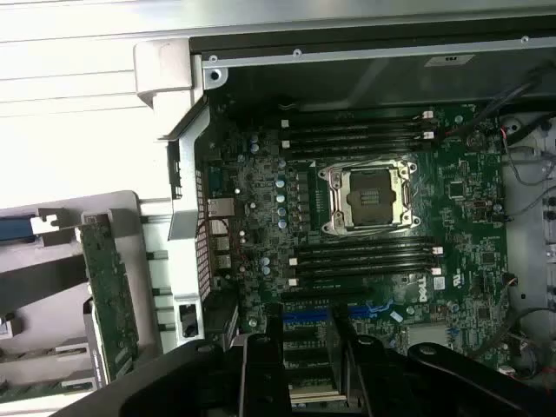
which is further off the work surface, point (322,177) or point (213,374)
Point (213,374)
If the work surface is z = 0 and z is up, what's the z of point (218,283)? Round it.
Around 4 cm
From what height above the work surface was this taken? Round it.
Around 37 cm
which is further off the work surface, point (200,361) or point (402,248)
Point (200,361)
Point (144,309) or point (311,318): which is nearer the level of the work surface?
Point (144,309)
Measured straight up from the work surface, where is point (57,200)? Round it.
Around 0 cm
